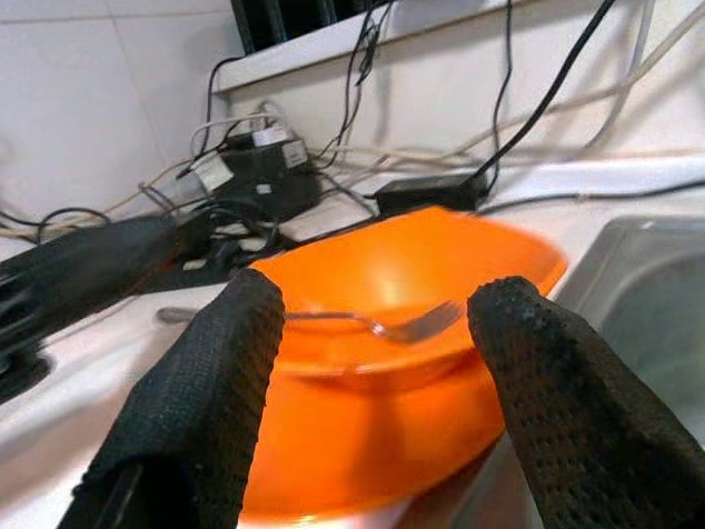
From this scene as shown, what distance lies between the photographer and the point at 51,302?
0.481 ft

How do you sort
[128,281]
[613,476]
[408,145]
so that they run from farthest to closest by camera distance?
[408,145]
[128,281]
[613,476]

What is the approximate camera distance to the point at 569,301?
0.30 meters

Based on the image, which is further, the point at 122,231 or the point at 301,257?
the point at 301,257

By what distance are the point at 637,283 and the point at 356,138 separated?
44.0 centimetres

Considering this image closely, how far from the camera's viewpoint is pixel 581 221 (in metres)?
0.41

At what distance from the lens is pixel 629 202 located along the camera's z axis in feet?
1.39

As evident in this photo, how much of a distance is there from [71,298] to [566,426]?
0.15 metres

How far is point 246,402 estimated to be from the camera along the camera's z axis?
0.07 m

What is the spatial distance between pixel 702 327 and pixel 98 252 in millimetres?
389

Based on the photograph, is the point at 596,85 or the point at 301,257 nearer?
the point at 301,257

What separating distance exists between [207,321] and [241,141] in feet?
2.14

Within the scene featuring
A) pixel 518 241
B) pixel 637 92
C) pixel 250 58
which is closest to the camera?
pixel 518 241

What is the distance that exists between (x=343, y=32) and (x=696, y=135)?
40.4cm

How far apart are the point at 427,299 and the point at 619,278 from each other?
140 millimetres

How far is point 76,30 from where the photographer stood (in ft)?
2.10

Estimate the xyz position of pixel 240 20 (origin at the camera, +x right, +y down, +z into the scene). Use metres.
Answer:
(-0.194, -0.423, 0.760)

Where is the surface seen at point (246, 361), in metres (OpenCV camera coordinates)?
(-0.018, 0.016, 0.074)

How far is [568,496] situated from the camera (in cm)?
6.7

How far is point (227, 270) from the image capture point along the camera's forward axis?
49.6 cm

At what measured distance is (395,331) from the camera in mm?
295

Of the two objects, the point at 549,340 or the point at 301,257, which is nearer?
the point at 549,340

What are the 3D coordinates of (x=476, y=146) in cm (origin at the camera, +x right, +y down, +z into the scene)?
(14.6, -13.9, 51.8)
